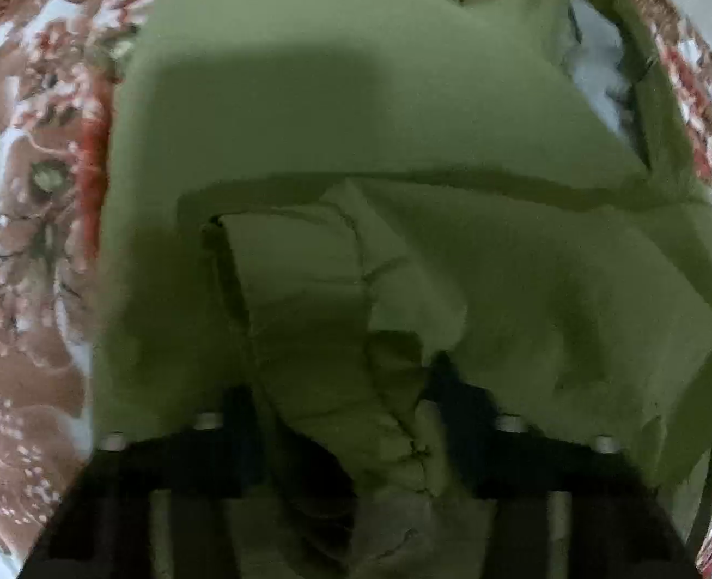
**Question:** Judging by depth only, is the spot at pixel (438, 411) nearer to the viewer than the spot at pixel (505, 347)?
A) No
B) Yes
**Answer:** B) Yes

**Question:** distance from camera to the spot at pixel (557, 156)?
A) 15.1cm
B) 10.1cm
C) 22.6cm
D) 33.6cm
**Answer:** A) 15.1cm

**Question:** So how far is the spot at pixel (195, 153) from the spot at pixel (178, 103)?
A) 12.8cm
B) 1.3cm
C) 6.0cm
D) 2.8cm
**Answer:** D) 2.8cm

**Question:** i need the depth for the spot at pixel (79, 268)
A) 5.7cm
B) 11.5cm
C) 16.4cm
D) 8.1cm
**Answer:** B) 11.5cm

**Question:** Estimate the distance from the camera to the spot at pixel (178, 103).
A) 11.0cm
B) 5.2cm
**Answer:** A) 11.0cm

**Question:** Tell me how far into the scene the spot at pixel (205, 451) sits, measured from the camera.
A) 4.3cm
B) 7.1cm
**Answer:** B) 7.1cm

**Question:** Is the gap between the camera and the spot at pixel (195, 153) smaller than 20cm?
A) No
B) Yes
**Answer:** B) Yes

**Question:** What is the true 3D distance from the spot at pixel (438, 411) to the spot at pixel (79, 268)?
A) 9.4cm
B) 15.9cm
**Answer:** B) 15.9cm

